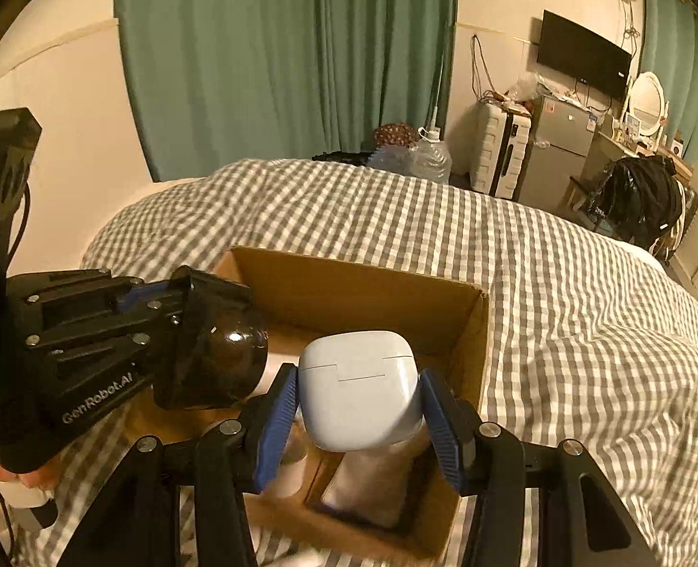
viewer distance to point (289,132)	160.3 centimeters.
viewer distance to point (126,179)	60.8 centimeters.
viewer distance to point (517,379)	24.5 centimeters.
